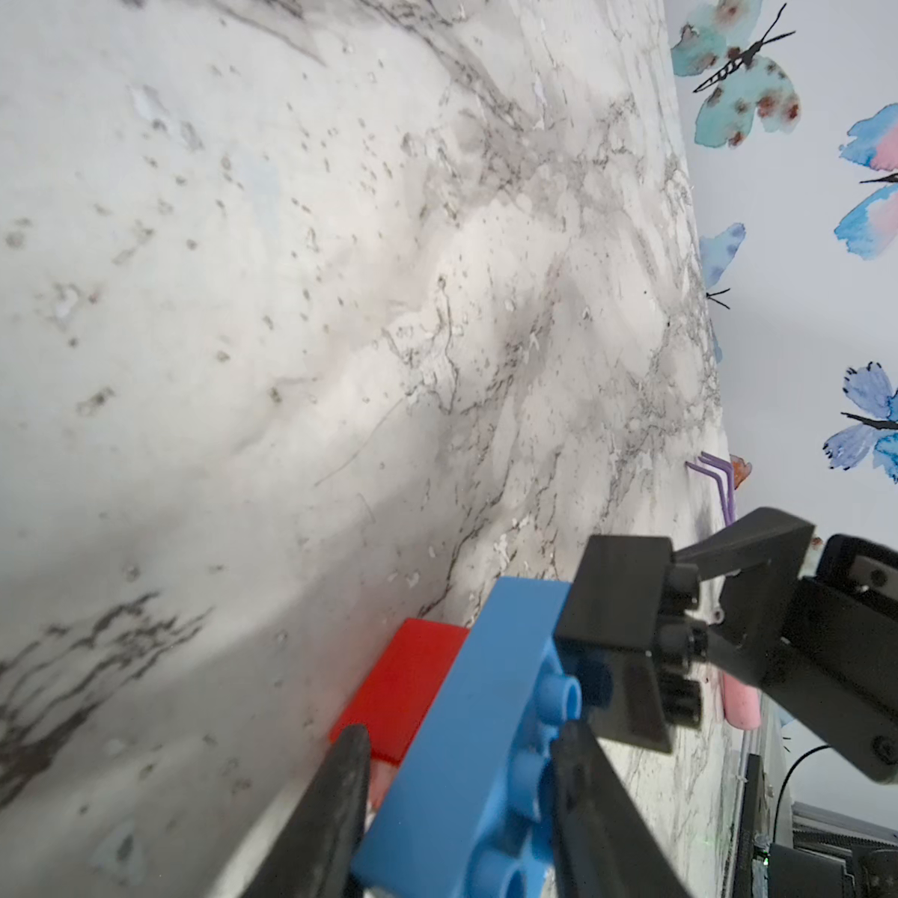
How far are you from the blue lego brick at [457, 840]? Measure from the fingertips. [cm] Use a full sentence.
From the end effector fingertips to the blue lego brick at [457, 840] it is 2.2 cm.
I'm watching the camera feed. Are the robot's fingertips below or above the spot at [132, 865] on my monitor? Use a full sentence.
In the picture, the robot's fingertips are above the spot at [132, 865].
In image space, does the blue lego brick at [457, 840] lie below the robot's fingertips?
Yes.
